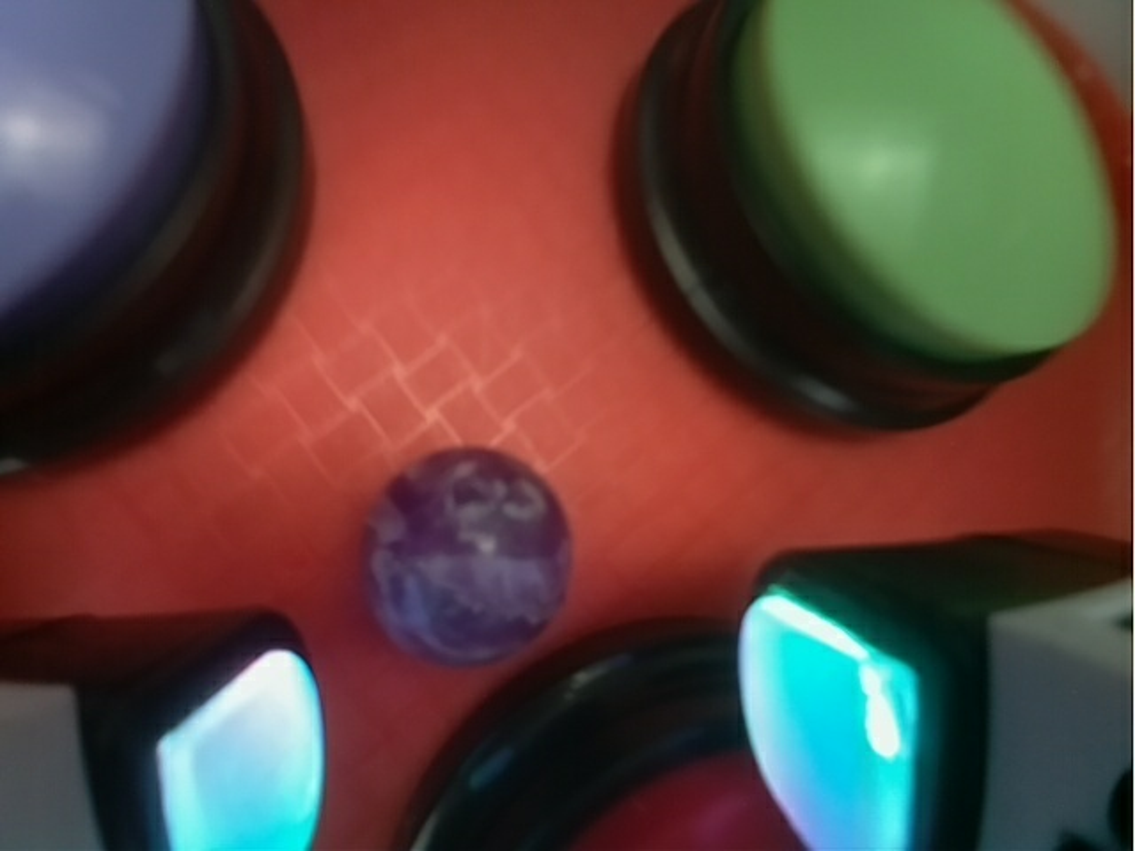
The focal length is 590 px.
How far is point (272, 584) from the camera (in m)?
0.077
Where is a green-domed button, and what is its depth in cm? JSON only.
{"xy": [923, 169], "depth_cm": 7.3}
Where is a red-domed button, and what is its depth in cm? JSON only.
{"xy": [586, 765], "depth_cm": 6.7}
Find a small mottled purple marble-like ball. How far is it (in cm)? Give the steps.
Location: (470, 555)
Endpoints: (467, 447), (467, 665)
Apparent size = 665 - 447 = 218 px
Real size ≈ 2.4 cm
Distance = focal length · real size / apparent size = 590 · 2.4 / 218 = 6.5 cm
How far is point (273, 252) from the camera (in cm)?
7.6
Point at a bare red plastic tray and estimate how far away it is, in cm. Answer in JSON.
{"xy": [481, 266], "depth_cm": 8.9}
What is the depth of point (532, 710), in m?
0.076
